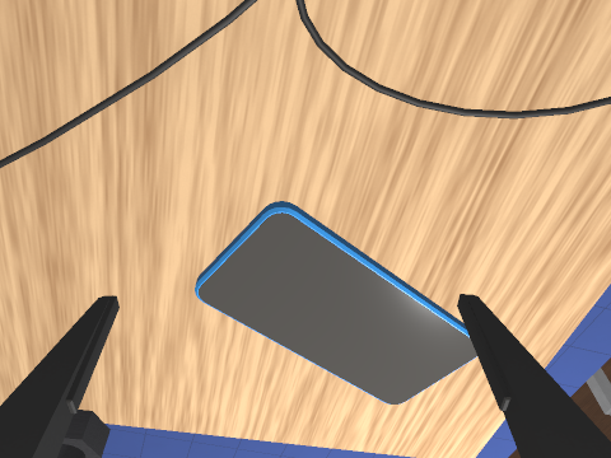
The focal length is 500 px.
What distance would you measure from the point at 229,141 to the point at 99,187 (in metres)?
0.064

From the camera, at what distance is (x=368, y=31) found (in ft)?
0.608

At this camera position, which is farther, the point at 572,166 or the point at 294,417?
the point at 294,417

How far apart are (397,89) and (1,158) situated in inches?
6.71

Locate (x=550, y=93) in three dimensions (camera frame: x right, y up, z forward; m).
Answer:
(0.098, 0.054, 0.201)

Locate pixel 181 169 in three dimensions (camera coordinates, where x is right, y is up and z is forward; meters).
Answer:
(-0.055, 0.026, 0.218)

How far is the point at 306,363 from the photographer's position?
0.296 m

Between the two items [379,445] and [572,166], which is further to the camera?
[379,445]

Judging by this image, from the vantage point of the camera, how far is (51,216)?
0.231 m

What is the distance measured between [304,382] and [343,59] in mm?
198

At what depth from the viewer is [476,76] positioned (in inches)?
7.74

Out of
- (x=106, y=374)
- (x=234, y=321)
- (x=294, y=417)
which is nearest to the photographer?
(x=234, y=321)

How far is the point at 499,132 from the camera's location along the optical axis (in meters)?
0.211

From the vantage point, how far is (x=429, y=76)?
0.196 meters

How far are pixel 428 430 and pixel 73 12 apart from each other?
0.318 metres

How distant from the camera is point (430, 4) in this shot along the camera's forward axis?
18.0cm

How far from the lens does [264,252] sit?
235 millimetres

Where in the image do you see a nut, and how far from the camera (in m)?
(84, 437), 0.307 m

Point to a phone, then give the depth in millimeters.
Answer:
(334, 305), 257 millimeters
